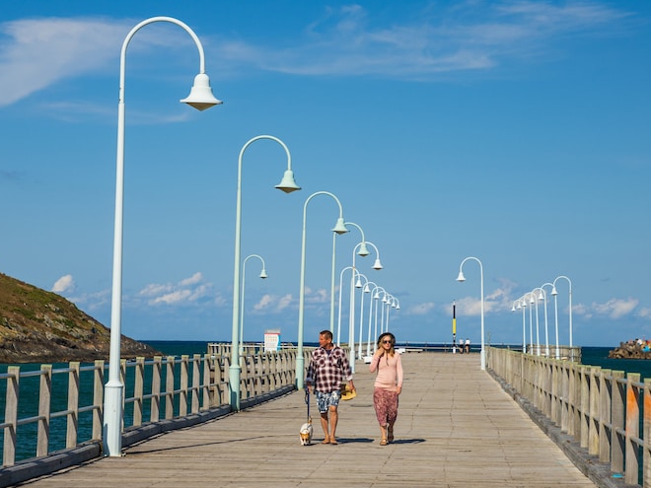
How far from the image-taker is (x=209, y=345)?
6751 cm

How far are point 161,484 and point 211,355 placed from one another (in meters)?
14.1

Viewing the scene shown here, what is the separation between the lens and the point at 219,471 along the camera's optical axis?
51.5 feet

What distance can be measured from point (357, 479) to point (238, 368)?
1424 cm

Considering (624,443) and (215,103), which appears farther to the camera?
(215,103)

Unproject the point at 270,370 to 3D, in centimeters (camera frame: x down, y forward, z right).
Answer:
(404, 3954, -175)

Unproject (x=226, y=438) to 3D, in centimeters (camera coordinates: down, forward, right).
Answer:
(334, 2120, -170)

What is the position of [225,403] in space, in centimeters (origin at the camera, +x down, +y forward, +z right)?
(380, 2933, -238)

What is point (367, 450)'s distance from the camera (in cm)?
1966

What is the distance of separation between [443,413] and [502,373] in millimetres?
21472

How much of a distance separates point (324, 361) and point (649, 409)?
9.25m

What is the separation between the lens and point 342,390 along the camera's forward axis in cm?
2073

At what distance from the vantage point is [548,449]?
20099 mm

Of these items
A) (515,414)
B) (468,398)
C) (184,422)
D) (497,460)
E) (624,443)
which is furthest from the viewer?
(468,398)

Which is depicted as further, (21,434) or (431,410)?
(21,434)

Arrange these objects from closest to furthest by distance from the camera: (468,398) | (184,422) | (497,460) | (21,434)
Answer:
(497,460) < (184,422) < (468,398) < (21,434)

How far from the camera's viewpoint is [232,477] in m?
15.0

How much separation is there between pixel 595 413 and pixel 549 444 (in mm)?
5320

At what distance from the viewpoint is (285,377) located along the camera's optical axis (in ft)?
143

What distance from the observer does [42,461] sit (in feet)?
49.0

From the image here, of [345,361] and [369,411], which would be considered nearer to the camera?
[345,361]

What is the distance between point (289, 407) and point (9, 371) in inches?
681

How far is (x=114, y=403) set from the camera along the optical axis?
1772 centimetres
